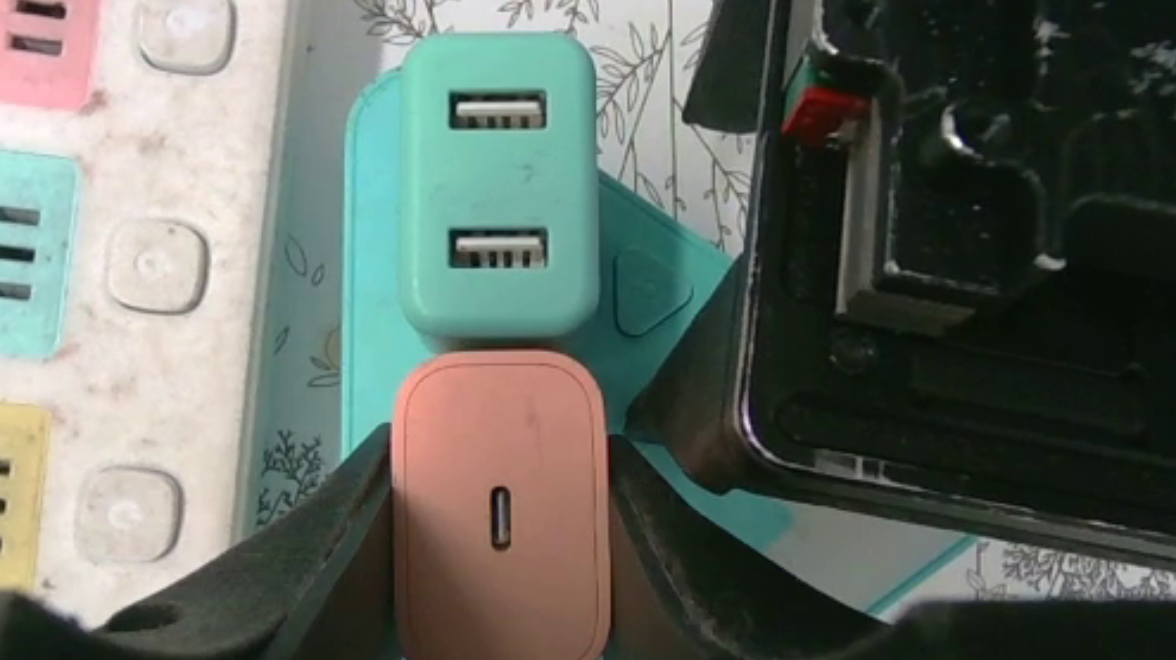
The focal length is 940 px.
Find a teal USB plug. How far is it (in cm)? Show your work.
Location: (497, 108)
Endpoints: (498, 34), (498, 340)
Size in pixels = 340 - 34 = 306 px
True size ≈ 4.0 cm
Distance from the camera = focal length * true size / size in pixels = 940 * 4.0 / 306 = 12.3 cm
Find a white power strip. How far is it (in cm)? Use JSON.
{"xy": [91, 297], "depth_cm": 15.6}
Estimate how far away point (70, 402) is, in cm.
15.5
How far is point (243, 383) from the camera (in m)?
0.16
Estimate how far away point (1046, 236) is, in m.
0.07
